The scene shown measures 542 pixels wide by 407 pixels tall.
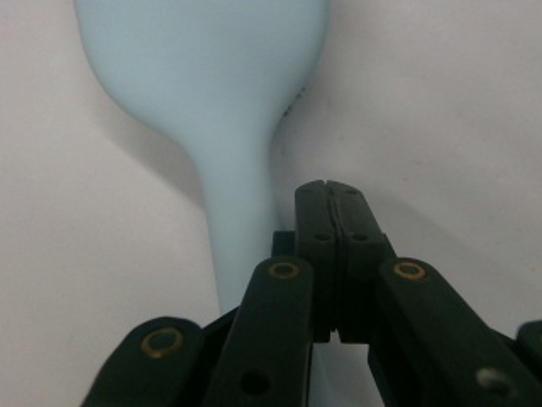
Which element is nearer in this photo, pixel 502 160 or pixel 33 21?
pixel 502 160

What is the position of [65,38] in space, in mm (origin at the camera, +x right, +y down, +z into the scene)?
(-79, -63, 146)

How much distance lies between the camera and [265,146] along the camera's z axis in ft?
0.318

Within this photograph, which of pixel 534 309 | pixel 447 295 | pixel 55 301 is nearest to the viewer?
pixel 447 295

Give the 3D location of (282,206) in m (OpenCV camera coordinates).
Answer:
(0.004, 0.001, 0.123)

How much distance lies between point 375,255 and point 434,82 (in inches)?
3.12

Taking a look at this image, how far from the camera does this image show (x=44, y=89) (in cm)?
14.6

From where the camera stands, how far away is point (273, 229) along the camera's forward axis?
99mm

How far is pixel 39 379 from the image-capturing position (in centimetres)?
13.9

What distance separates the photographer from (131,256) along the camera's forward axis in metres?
0.136

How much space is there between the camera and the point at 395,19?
128 mm

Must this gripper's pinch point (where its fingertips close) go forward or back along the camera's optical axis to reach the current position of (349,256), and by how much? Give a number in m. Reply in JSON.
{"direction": "back", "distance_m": 0.035}

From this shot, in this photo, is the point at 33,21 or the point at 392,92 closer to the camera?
the point at 392,92

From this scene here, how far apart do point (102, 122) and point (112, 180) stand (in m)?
0.022

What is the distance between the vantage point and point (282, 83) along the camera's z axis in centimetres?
9.3

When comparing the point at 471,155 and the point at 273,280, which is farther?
the point at 471,155

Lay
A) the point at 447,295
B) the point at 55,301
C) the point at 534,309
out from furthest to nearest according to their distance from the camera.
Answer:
the point at 55,301, the point at 534,309, the point at 447,295

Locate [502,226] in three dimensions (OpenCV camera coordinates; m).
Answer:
(0.078, 0.008, 0.118)

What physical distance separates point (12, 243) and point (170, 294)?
64mm

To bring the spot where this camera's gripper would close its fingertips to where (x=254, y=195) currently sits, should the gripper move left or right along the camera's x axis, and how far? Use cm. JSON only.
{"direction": "left", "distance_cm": 2.1}

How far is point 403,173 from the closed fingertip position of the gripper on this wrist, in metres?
0.036

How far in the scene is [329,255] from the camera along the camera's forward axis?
0.078 m

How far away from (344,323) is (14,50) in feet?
0.522

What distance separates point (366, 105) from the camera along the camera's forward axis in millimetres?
127

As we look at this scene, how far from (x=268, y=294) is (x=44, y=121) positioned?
4.92 inches

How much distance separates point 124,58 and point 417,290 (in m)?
0.084

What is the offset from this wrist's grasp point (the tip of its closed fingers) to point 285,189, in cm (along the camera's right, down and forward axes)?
(-1.1, -1.2, 1.8)
